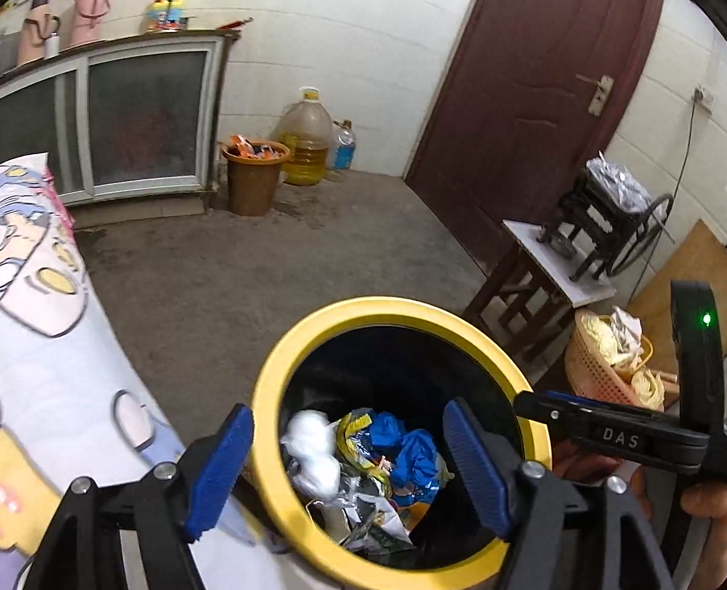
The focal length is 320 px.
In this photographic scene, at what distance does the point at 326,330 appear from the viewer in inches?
10.79

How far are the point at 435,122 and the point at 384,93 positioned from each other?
0.343 metres

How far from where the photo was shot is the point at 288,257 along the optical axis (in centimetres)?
109.9

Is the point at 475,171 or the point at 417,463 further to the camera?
the point at 475,171

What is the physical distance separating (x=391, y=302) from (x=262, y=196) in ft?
3.458

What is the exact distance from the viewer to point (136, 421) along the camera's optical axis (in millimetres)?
145

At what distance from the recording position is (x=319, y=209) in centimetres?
140.4

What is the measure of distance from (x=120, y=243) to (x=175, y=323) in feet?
1.573

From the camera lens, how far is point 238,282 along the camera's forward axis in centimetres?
94.6

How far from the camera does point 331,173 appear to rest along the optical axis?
5.555 feet

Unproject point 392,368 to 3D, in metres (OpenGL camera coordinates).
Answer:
(0.034, -0.085, -0.362)

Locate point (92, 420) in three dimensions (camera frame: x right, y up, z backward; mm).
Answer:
(-149, -65, -116)

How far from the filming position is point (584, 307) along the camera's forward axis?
0.728 meters

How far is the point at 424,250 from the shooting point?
1407 mm

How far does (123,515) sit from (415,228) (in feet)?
5.164

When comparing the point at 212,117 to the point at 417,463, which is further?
the point at 212,117

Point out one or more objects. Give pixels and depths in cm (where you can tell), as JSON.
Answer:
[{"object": "blue glove", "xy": [414, 454], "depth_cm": 33.4}, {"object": "cartoon cloth", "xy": [14, 377]}, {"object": "orange bucket", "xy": [254, 176], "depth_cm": 110.1}, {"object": "brown door", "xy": [530, 104], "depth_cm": 106.1}, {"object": "oil jug", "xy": [305, 140], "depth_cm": 140.0}, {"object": "white crumpled wad", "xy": [313, 452], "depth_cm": 28.4}]

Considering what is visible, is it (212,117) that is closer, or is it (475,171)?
(212,117)
